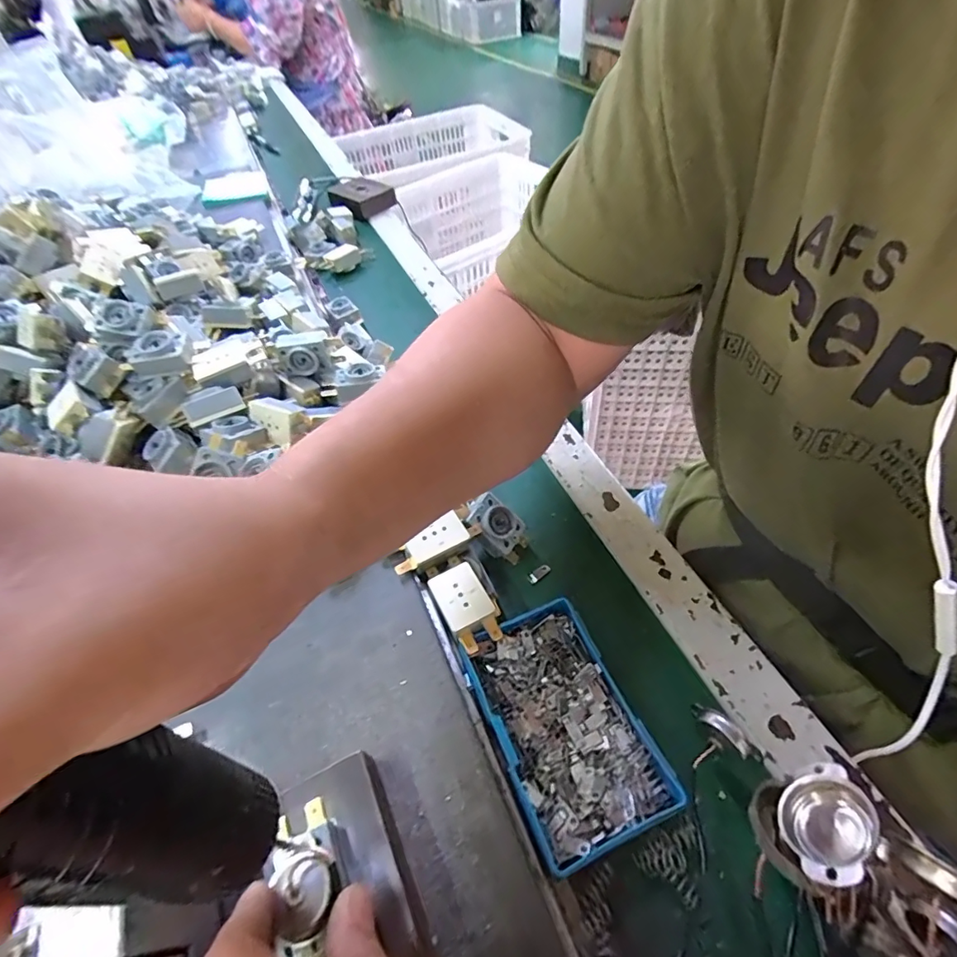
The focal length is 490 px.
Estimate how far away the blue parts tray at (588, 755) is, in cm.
26.2
